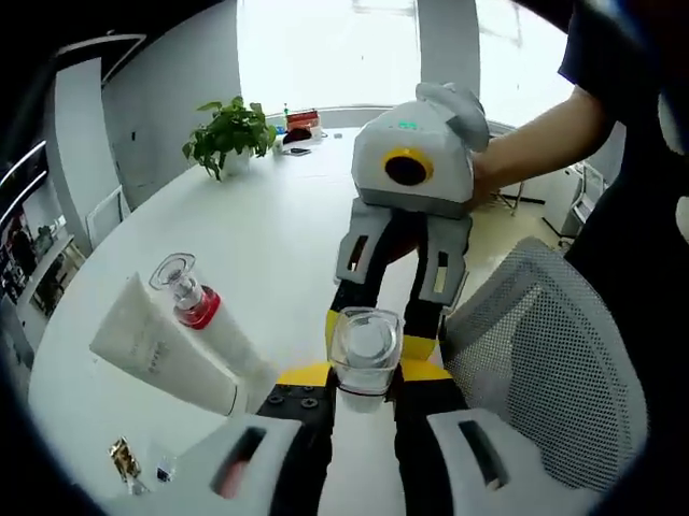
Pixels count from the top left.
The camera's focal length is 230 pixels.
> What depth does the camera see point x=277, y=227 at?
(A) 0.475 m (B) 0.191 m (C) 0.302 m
(A) 0.475 m
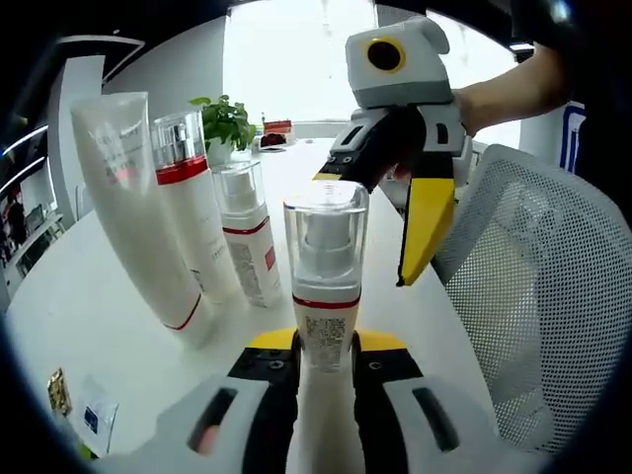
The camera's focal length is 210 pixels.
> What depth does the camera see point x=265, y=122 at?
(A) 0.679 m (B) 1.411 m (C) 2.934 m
(B) 1.411 m
